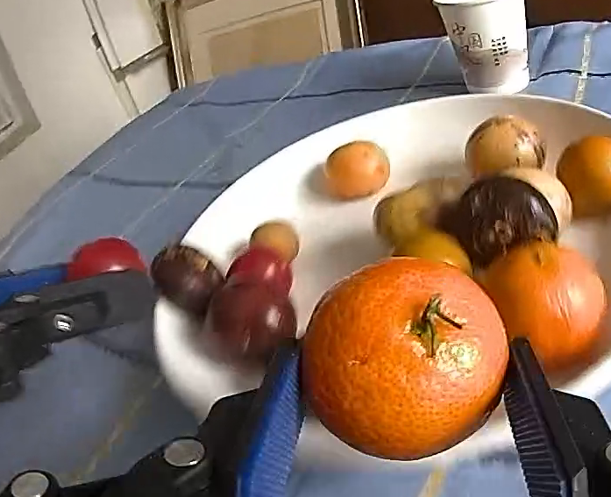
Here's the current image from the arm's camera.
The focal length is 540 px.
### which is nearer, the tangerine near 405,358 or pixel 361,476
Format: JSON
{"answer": "tangerine near 405,358"}

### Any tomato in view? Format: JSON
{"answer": true}

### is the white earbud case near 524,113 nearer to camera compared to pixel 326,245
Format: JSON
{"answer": null}

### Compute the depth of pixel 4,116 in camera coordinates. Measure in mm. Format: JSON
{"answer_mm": 1304}

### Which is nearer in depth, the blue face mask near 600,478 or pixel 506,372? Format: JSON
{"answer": null}

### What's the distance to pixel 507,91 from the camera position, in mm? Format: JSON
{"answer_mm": 389}

